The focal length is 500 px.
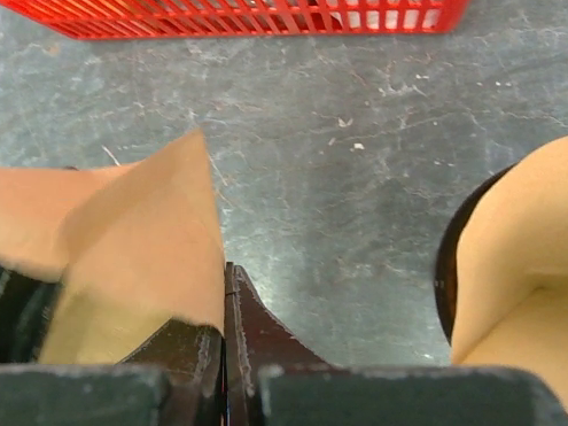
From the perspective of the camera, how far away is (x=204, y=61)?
0.475 metres

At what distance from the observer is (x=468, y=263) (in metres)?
0.178

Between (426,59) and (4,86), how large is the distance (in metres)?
0.449

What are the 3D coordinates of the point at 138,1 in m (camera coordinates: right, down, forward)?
(-0.118, -0.171, 0.391)

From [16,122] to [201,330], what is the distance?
20.81 inches

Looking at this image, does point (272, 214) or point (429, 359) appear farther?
point (272, 214)

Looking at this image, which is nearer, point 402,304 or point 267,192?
point 402,304

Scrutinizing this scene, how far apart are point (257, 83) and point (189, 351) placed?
40.5cm

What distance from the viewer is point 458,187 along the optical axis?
0.411 meters

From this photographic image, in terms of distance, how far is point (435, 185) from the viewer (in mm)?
415

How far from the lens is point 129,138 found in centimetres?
48.5

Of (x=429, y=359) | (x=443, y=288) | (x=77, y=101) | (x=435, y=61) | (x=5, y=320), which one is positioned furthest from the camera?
(x=77, y=101)

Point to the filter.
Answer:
[126,230]

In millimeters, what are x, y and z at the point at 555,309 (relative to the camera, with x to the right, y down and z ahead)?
(123, 44, 238)

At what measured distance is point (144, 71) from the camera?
0.490 meters

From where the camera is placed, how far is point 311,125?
44.4 centimetres

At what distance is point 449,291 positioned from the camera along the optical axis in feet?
0.670

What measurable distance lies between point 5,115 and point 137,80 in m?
0.171
